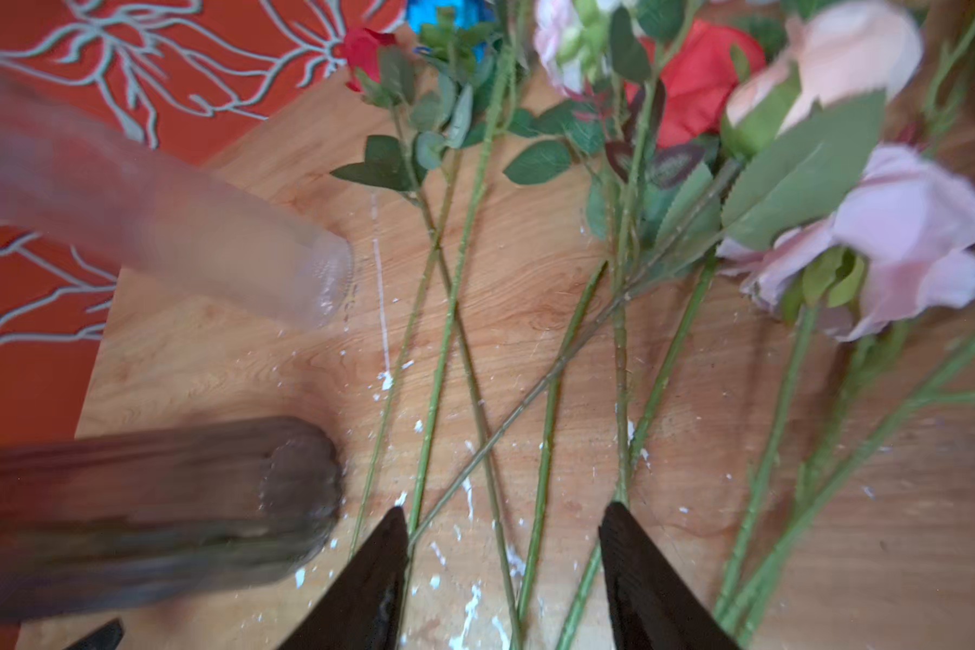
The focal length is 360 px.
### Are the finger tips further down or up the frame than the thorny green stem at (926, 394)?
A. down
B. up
A

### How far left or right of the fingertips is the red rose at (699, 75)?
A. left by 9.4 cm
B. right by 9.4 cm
B

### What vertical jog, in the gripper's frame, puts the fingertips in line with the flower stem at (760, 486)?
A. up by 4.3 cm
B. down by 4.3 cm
B

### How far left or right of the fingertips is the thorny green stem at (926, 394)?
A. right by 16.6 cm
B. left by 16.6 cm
A

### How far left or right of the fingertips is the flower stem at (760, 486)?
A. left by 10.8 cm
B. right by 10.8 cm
B

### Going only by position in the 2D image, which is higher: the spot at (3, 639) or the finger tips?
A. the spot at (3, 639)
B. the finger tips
B

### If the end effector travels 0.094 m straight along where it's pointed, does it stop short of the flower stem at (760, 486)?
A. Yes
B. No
B

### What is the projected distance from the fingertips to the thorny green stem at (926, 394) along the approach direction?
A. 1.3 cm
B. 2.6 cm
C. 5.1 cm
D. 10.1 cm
C

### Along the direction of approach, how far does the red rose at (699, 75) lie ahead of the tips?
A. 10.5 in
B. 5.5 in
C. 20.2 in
B

